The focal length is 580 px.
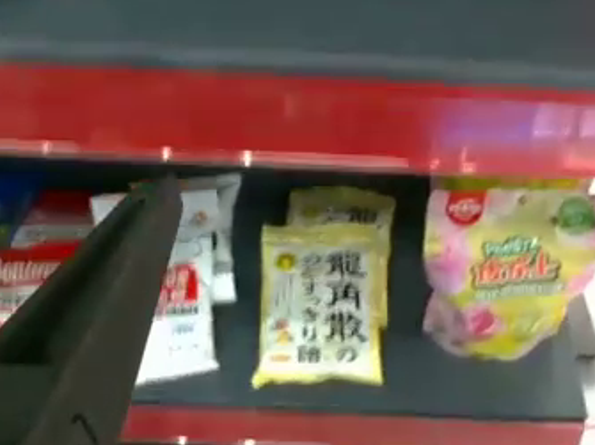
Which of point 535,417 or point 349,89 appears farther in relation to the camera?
point 535,417

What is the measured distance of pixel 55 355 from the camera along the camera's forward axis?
0.08 m

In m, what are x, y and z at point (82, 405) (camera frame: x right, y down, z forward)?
(-0.029, 0.025, 0.083)

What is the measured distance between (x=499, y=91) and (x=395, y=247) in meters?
0.45

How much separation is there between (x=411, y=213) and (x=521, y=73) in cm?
47.4

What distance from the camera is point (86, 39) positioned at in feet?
0.92

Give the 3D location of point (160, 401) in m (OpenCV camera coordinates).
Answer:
(-0.135, 0.180, 0.605)

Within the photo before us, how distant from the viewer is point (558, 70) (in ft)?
0.82

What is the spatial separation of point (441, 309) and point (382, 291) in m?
0.08

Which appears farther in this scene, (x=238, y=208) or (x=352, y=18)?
(x=238, y=208)

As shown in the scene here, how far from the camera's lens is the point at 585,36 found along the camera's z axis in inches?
10.54

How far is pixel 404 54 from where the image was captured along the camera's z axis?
0.862ft

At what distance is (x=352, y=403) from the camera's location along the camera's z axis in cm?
58.8

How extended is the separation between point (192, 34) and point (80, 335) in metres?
0.22

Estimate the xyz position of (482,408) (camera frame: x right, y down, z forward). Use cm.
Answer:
(18.7, 18.9, 57.8)

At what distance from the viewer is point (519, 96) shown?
254 millimetres

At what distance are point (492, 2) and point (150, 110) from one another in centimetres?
17.9

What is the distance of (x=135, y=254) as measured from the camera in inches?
4.02

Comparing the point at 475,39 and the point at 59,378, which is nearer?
the point at 59,378

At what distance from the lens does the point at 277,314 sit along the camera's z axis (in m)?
0.62

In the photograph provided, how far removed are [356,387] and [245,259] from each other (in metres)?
0.20

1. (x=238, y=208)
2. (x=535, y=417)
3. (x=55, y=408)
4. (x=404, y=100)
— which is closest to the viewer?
(x=55, y=408)

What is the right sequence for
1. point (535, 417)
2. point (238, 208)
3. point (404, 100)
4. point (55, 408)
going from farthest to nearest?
point (238, 208) > point (535, 417) > point (404, 100) > point (55, 408)
